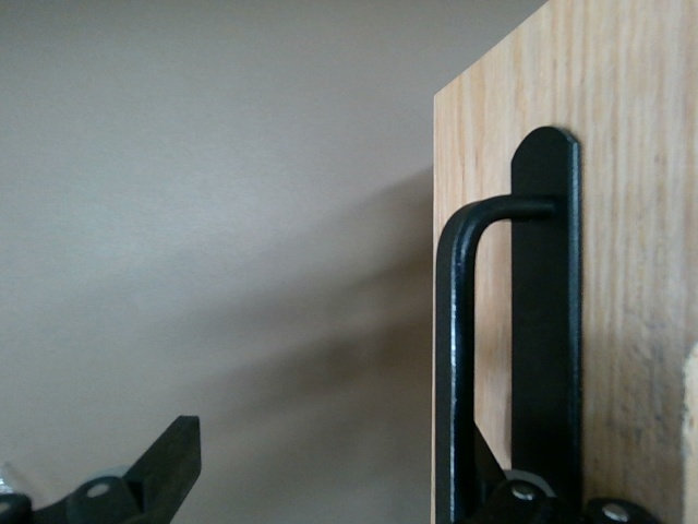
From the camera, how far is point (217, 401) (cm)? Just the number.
34.6
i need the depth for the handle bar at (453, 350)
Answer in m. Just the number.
0.112
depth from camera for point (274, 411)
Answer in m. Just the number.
0.356
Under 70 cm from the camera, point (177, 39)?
Yes.
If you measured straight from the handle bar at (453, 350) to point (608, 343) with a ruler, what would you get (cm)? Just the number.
4.4
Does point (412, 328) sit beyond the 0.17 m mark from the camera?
Yes.
